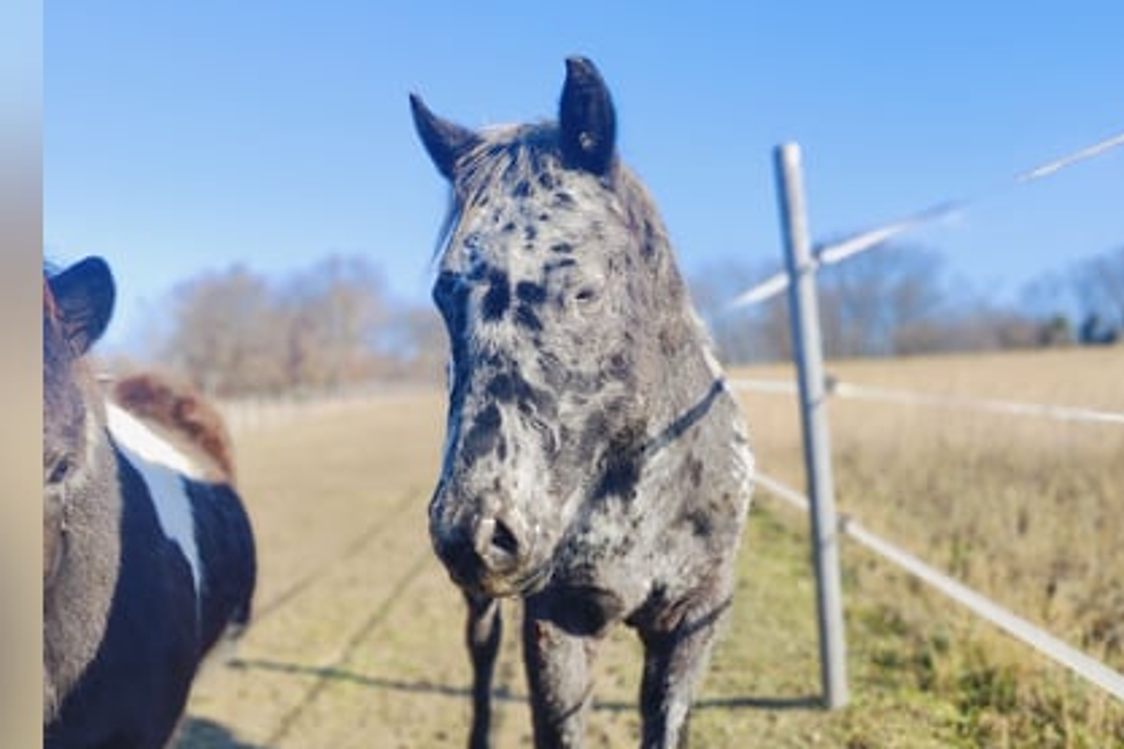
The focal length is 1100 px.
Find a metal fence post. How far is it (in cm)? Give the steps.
Location: (812, 424)
Edge pixels: (791, 144), (839, 704)
Apparent span = √((839 - 791)² + (704 - 144)²) = 562 px
Real span ≈ 163.5 cm
Distance from the camera = focal length × real span / apparent span = 1100 × 163.5 / 562 = 320.0 cm
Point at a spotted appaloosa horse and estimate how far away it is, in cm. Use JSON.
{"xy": [580, 497], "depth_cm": 151.4}
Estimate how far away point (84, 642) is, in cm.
155.4
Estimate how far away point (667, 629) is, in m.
1.87
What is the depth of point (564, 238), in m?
1.49
